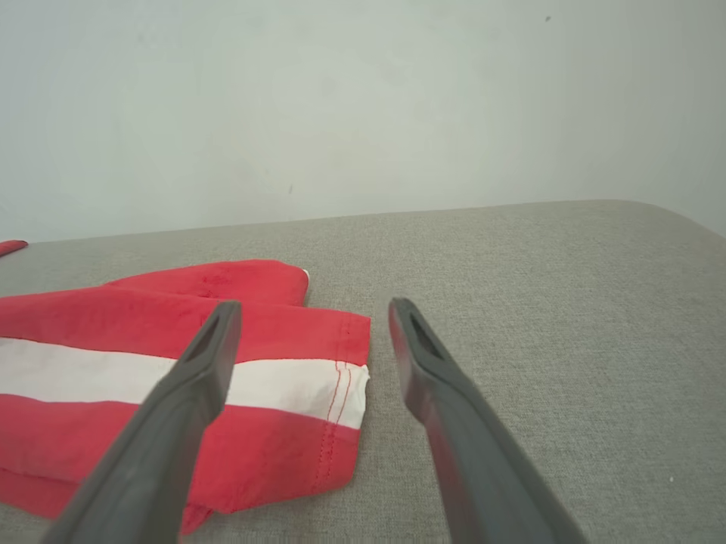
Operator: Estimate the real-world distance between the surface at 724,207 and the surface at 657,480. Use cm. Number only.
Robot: 66.3
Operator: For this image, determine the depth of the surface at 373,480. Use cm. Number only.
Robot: 17.5
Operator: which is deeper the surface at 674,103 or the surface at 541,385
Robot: surface at 674,103
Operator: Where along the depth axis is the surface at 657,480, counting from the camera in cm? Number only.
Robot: 17.1
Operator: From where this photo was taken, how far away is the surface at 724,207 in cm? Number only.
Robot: 62.5
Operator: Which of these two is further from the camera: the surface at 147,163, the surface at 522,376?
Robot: surface at 147,163
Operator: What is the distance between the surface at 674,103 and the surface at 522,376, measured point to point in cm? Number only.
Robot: 57.4
